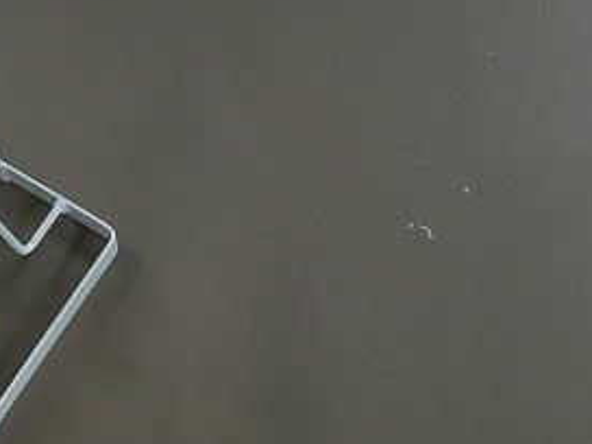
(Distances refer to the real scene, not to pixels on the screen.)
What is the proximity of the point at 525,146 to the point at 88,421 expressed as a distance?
0.218 metres

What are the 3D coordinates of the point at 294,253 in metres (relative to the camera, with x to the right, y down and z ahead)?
(-0.001, 0.013, 0.416)

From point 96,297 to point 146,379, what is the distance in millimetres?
40

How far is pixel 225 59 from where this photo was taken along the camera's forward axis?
1.464 ft

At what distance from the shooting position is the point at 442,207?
43.1cm

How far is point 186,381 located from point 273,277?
5.6 cm

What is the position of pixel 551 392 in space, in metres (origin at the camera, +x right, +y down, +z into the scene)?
(0.102, 0.069, 0.405)

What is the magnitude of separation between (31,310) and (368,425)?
14.0 centimetres

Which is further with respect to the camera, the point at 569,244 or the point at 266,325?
the point at 569,244

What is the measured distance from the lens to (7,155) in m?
0.420

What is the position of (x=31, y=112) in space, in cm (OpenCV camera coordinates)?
(-11.1, -4.6, 42.8)

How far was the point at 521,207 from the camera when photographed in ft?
1.424

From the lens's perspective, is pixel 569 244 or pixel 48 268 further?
pixel 569 244

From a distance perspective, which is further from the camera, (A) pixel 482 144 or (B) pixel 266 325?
(A) pixel 482 144

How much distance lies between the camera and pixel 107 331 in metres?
0.396

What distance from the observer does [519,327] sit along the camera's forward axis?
1.359ft

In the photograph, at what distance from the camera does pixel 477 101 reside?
451 millimetres

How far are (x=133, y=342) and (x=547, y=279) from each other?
172 millimetres

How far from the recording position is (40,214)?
0.410 meters

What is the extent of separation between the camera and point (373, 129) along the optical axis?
441mm

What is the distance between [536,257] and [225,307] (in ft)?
0.432
